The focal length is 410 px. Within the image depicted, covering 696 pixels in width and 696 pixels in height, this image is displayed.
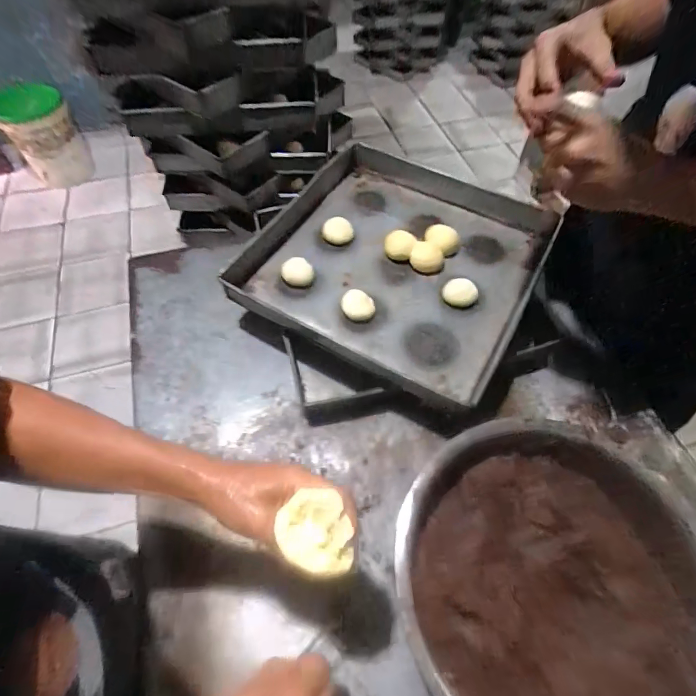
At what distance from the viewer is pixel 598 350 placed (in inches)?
29.84

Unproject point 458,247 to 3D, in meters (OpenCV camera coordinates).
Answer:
(0.209, -0.190, 0.770)

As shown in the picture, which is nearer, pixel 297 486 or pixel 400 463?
pixel 297 486

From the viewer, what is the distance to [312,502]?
351 millimetres

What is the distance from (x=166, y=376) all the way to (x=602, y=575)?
26.77 inches

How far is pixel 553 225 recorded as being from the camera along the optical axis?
77.0 centimetres

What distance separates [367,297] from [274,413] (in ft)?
0.830

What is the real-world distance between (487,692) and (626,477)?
11.47 inches

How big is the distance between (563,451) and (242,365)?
51.9 cm

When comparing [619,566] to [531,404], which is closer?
[619,566]

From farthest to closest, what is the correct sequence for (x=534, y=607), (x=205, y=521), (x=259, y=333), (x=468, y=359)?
1. (x=259, y=333)
2. (x=468, y=359)
3. (x=205, y=521)
4. (x=534, y=607)

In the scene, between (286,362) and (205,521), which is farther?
(286,362)

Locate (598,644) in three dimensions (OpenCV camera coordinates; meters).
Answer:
(0.264, 0.312, 0.429)

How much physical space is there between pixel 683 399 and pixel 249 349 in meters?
0.773

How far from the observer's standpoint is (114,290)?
72.75 inches

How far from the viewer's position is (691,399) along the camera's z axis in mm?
713

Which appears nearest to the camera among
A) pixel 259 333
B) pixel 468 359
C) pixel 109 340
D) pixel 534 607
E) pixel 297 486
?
pixel 297 486

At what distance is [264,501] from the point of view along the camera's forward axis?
355mm

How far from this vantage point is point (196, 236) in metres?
1.281

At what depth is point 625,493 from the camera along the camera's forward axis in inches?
19.92

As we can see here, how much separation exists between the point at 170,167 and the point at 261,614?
1.062 m

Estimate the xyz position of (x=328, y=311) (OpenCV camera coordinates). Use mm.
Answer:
(-35, -63, 712)

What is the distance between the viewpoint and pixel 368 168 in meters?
0.888
